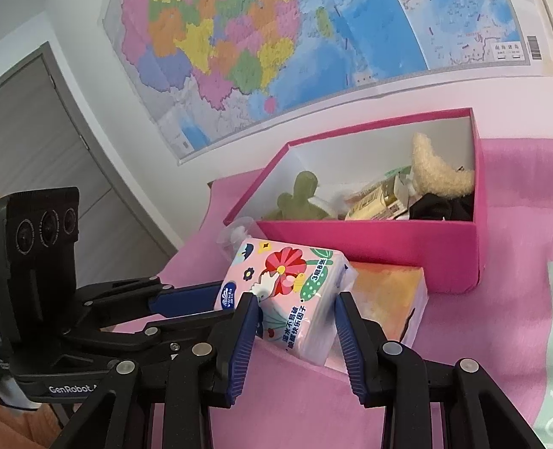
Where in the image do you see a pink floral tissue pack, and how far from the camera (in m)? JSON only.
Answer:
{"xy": [291, 295], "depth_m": 0.115}

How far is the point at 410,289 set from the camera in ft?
0.547

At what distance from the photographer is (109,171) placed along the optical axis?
4.086ft

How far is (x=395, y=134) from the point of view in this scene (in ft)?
0.948

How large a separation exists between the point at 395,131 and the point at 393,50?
10.6 centimetres

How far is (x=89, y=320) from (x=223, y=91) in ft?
1.550

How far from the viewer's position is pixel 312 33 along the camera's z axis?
0.288 m

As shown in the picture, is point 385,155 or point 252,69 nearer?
point 385,155

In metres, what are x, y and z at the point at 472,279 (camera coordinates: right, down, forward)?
(0.153, 0.043, 0.161)

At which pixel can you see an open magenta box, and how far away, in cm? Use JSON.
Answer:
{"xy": [364, 240], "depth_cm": 19.7}

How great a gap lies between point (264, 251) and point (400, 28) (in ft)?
0.968

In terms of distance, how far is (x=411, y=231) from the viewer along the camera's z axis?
162 millimetres

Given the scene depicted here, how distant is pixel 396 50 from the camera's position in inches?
9.49

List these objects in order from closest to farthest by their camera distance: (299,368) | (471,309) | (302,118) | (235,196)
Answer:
1. (471,309)
2. (299,368)
3. (302,118)
4. (235,196)

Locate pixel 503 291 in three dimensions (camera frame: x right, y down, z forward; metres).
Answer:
(0.191, 0.056, 0.155)

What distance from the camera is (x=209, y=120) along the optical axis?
0.567 m

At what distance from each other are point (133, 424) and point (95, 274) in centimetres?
153.6

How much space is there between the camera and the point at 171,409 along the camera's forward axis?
5.0cm

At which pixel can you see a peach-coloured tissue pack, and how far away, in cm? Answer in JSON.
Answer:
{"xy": [389, 299], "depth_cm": 16.6}

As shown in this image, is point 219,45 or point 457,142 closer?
point 457,142
